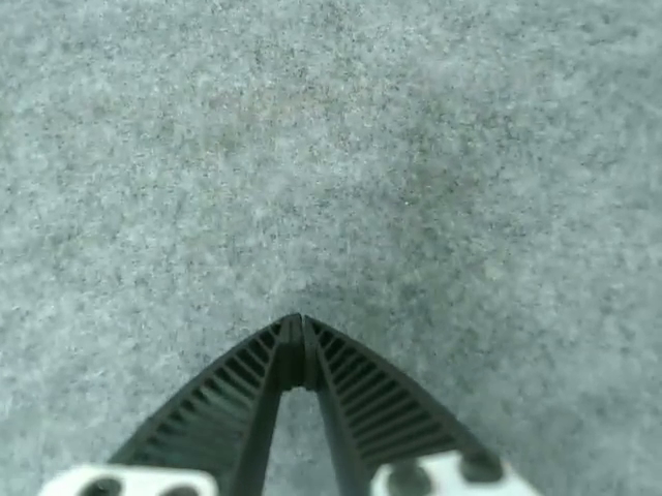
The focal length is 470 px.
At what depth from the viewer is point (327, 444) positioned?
0.14 meters

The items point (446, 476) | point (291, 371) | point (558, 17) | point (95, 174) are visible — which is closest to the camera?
point (446, 476)

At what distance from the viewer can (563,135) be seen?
17.2 centimetres

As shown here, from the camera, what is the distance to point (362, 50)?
0.591 ft

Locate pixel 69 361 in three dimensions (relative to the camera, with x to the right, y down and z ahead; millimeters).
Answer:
(-81, 35, 146)

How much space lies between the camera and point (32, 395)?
0.14m

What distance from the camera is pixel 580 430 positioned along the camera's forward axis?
14.4cm

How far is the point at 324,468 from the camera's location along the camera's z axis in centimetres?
13.8

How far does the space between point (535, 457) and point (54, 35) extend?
22.5 cm

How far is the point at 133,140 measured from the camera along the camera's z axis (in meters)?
0.17

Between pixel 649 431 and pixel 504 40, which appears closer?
pixel 649 431

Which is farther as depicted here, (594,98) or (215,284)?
(594,98)

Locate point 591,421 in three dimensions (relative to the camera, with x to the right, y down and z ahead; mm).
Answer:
(81, 53, 145)

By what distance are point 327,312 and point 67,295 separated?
8.4 centimetres

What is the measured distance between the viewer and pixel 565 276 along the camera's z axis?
0.516ft

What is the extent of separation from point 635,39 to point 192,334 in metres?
0.20

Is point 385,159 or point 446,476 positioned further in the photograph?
point 385,159

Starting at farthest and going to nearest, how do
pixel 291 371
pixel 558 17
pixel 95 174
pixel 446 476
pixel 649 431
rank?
pixel 558 17, pixel 95 174, pixel 649 431, pixel 291 371, pixel 446 476

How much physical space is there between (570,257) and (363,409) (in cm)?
10.4

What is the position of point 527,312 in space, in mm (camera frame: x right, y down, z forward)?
(65, 21, 153)

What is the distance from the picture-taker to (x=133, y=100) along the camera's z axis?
171 mm

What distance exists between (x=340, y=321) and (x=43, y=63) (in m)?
0.15

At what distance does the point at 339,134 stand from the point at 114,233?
0.09 m
